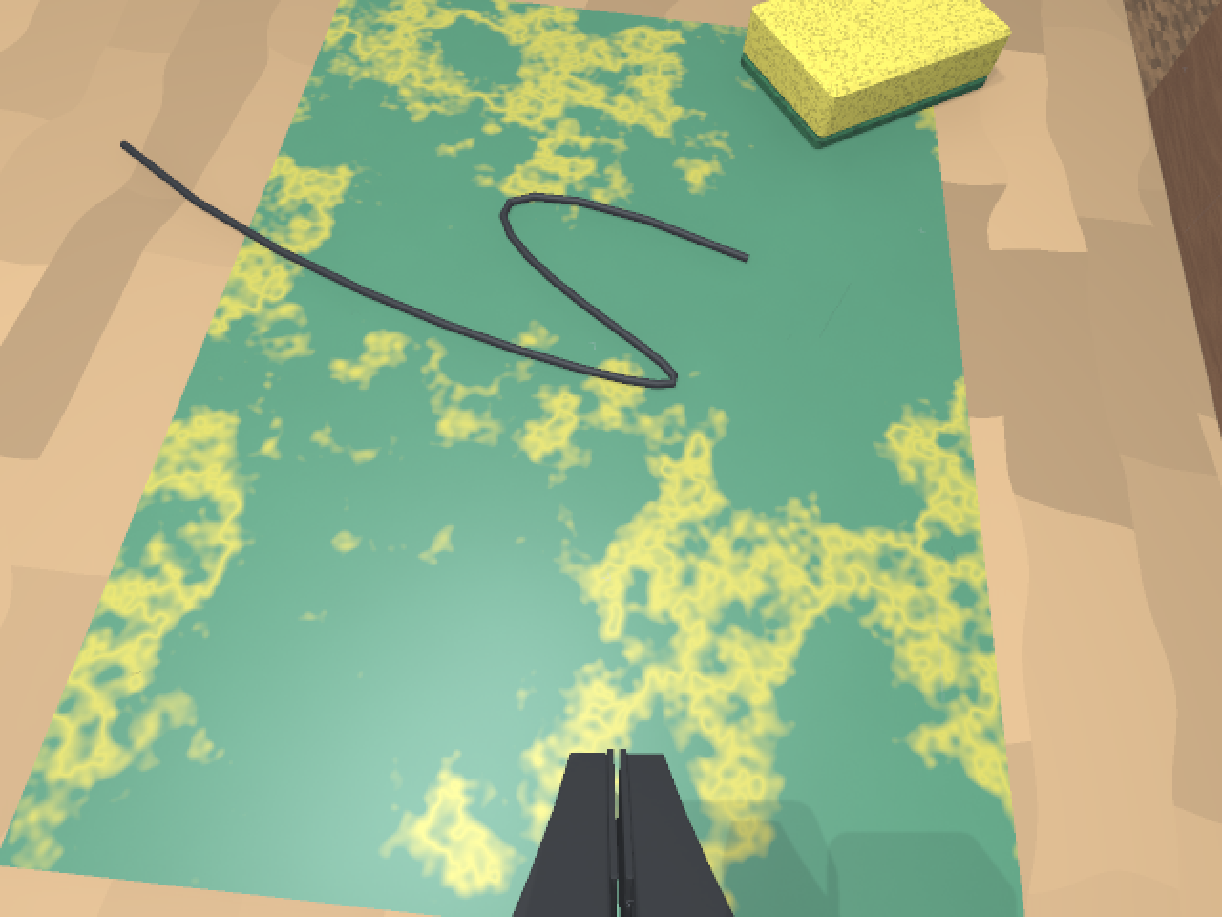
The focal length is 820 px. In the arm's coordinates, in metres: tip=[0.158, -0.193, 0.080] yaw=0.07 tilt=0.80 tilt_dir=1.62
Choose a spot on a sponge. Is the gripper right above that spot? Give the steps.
Sponge: pixel (867, 60)
Where the gripper would land if lowered vertically: (588, 836)
Offset right in the picture ≈ 0.114 m
Offset up in the picture ≈ 0.302 m
Picture right, in the arm's axes = (cos(yaw), sin(yaw)) = (cos(0.07), sin(0.07)) = (0.998, 0.070)
Picture up, in the arm's axes = (-sin(yaw), cos(yaw)) = (-0.070, 0.998)
Move = offset right × picture right + offset up × picture up = 0.114 × (0.998, 0.070) + 0.302 × (-0.070, 0.998) = (0.093, 0.309) m
Goal = tip + move = (0.158, -0.193) + (0.093, 0.309) = (0.251, 0.116) m
Distance to move = √(0.093² + 0.309²) = 0.323 m
Lined up (within 0.02 m)? 0.323 ≥ 0.02, so no
